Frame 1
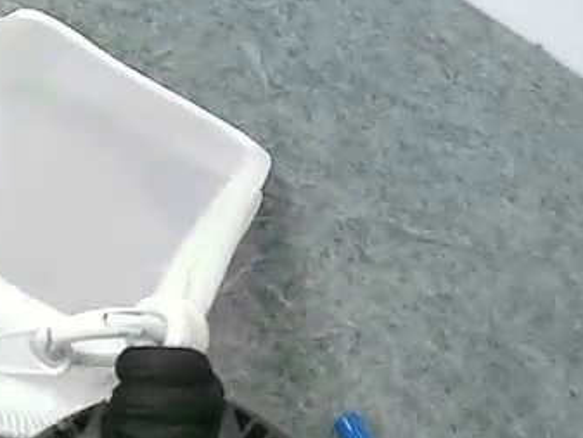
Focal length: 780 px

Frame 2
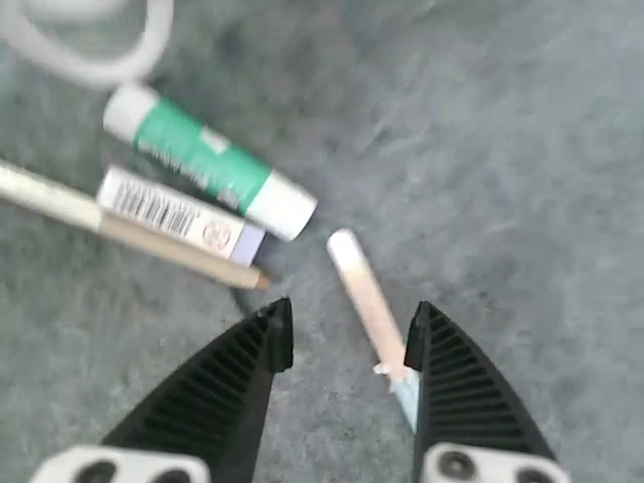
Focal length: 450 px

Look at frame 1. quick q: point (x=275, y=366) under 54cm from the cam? yes
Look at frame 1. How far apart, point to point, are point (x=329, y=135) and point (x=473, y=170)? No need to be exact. ~7cm
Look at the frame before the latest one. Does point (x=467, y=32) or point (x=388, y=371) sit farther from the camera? Point (x=467, y=32) is further away.
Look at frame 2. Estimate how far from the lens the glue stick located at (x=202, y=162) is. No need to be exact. 17cm.
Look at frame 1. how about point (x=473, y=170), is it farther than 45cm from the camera no
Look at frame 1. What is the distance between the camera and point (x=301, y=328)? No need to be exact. Somewhere near 29cm.
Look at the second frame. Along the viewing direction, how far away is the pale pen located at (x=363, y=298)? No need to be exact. 20cm, roughly.
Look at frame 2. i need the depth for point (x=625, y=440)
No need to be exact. Looks like 24cm.
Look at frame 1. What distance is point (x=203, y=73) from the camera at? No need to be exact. Close to 35cm.
